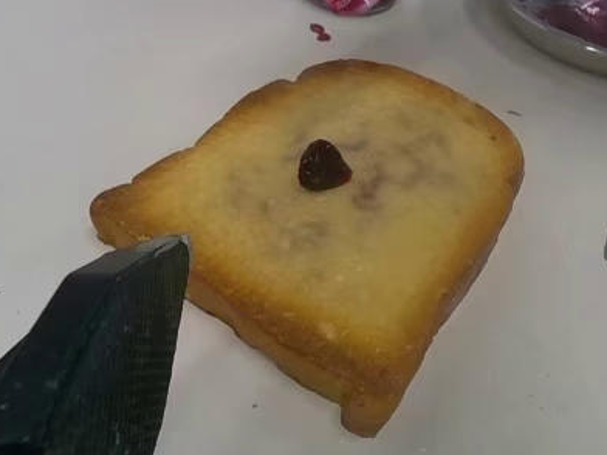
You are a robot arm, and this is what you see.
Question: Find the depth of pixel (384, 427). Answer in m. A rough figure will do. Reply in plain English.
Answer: About 0.17 m.

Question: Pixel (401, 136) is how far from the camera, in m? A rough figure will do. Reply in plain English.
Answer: That's 0.23 m.

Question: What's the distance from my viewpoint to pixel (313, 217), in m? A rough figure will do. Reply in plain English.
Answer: Roughly 0.20 m from the viewpoint.

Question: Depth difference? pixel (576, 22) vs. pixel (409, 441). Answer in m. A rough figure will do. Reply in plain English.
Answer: Roughly 0.16 m farther from the camera.

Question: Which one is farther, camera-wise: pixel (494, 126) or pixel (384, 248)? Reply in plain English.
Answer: Looks like pixel (494, 126).

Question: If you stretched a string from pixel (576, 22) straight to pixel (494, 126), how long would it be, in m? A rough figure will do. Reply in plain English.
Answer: Roughly 0.14 m.

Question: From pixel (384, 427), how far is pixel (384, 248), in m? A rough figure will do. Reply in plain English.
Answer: approx 0.05 m

